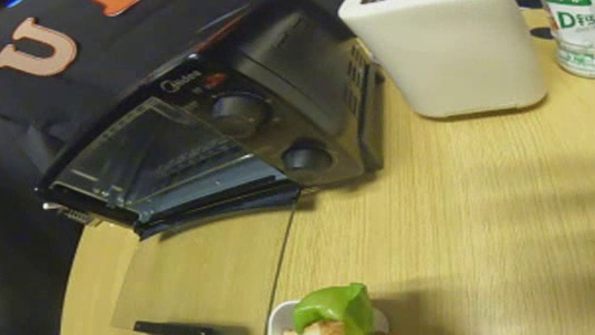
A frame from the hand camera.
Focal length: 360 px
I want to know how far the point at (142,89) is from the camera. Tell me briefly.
9.1 in or so.
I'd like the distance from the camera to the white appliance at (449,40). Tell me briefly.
I'd say 9.1 in.
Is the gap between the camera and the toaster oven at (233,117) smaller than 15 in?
Yes
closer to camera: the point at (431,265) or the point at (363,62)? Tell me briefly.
That's the point at (431,265).
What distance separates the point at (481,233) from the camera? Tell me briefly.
8.9 in.
